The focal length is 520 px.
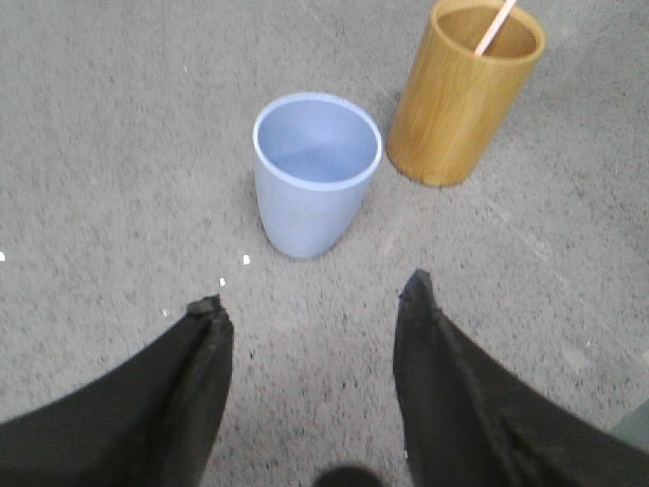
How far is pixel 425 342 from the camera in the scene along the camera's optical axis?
0.346ft

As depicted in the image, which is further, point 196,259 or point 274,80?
point 274,80

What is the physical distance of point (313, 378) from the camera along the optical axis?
33.8 centimetres

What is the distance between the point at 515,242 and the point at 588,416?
13.4 cm

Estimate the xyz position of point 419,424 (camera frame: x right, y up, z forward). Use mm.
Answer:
(19, -35, 103)

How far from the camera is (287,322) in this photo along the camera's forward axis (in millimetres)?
355

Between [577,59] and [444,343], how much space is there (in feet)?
1.89

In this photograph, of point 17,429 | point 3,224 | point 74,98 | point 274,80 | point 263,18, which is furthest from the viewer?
point 263,18

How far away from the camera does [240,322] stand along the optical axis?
0.35 meters

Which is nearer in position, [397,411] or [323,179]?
[397,411]

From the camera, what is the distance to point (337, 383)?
338 millimetres

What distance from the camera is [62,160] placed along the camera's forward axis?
405 millimetres

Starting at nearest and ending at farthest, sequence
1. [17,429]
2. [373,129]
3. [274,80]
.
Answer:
[17,429]
[373,129]
[274,80]

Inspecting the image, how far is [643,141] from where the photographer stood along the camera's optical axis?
1.651 ft

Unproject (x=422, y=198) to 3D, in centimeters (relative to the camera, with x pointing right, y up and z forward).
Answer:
(8.2, 3.7, 43.0)

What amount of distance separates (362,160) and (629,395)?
0.24m

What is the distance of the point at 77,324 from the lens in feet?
1.11

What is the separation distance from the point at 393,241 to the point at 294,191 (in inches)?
5.27

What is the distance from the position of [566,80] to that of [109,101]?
452 mm

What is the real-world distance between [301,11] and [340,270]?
12.63 inches

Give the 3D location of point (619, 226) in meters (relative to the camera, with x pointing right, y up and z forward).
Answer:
(0.249, 0.015, 0.440)

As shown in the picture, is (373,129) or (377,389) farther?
(377,389)

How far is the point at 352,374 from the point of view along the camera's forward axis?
34.2cm
